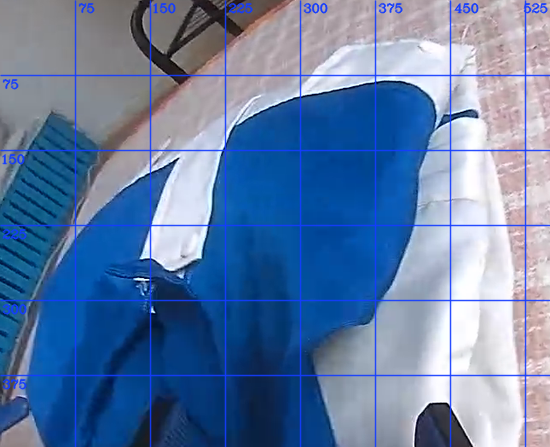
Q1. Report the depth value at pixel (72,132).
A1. around 7.2 ft

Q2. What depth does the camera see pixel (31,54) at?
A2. around 6.3 ft

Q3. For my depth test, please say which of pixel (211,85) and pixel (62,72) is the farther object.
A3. pixel (62,72)

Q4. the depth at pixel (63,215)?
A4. around 6.8 ft

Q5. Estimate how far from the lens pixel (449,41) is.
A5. around 1.0 ft

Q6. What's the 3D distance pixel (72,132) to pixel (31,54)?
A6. around 1.4 ft

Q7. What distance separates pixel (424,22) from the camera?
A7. around 1.1 ft

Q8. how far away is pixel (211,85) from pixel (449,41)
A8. around 1.2 ft

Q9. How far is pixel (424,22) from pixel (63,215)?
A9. around 6.6 ft

